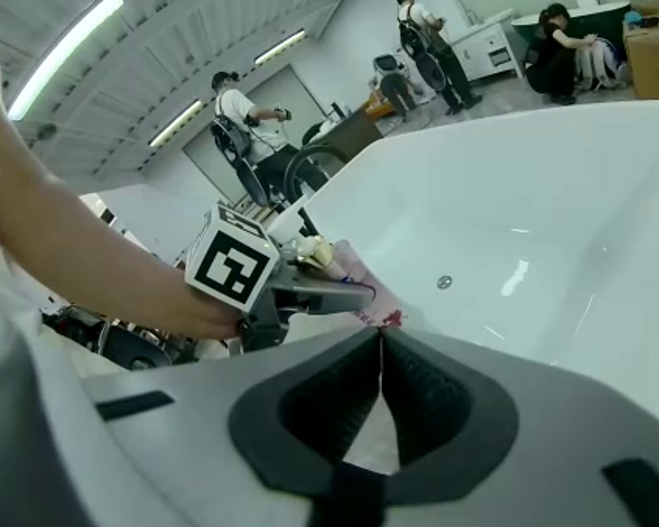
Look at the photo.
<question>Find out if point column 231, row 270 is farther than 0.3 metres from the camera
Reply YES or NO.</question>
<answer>NO</answer>
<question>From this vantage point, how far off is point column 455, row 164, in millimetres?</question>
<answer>814 millimetres</answer>
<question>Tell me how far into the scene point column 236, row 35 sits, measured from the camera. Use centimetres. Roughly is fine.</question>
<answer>276 centimetres</answer>
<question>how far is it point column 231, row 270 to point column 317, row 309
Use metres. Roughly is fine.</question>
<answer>0.10 metres</answer>
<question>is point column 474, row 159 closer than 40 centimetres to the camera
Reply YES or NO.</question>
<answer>NO</answer>
